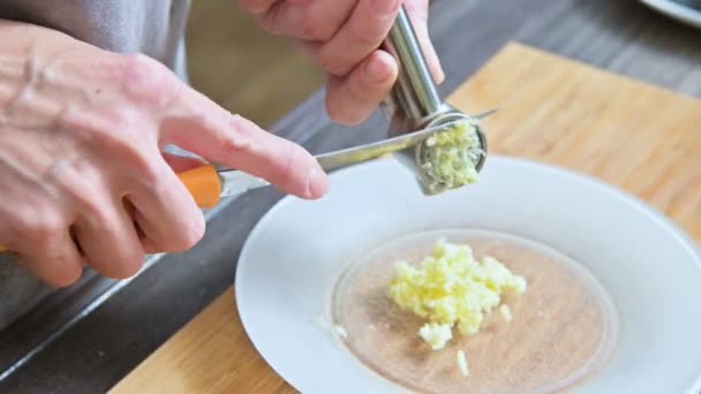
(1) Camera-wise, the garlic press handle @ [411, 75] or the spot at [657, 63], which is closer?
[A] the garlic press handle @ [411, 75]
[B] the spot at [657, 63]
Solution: [A] the garlic press handle @ [411, 75]
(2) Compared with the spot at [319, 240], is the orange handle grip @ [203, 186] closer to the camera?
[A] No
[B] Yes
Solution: [B] Yes
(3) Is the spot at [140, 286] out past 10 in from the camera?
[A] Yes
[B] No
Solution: [A] Yes
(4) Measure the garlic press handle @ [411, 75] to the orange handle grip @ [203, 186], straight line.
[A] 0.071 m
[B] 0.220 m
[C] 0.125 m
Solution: [C] 0.125 m
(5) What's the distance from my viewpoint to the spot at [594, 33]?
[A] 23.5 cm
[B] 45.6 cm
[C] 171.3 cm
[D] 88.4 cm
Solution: [D] 88.4 cm
